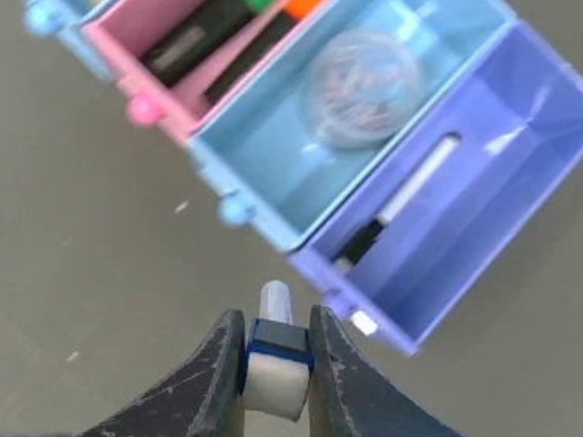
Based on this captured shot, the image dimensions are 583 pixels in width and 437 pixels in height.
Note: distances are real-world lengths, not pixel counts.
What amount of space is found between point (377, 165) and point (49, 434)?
0.783 feet

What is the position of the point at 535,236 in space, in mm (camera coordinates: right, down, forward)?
(153, 11, 385)

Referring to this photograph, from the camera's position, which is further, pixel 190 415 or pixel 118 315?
pixel 118 315

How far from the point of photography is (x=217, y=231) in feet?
1.21

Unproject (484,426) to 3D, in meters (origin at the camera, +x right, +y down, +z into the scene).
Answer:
(0.118, 0.127, 0.369)

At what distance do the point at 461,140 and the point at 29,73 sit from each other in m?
0.27

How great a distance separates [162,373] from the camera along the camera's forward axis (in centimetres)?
35.7

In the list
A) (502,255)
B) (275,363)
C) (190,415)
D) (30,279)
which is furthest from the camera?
(502,255)

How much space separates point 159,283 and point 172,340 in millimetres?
34

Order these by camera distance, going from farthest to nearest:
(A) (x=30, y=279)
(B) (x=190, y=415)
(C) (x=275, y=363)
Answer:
(A) (x=30, y=279), (C) (x=275, y=363), (B) (x=190, y=415)

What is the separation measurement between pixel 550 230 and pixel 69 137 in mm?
301

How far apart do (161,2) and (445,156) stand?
187 millimetres

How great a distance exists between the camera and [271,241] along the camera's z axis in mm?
371

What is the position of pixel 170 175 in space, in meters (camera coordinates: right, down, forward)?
(-0.072, -0.026, 0.370)

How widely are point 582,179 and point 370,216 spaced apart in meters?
0.14

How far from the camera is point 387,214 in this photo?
0.37 metres

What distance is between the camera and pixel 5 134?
365 mm

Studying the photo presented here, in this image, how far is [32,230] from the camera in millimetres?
360

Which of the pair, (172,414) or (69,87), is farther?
(69,87)

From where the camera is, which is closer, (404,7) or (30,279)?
(30,279)

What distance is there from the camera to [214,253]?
0.37 meters

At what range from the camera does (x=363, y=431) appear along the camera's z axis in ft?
0.25

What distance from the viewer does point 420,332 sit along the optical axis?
0.30 metres
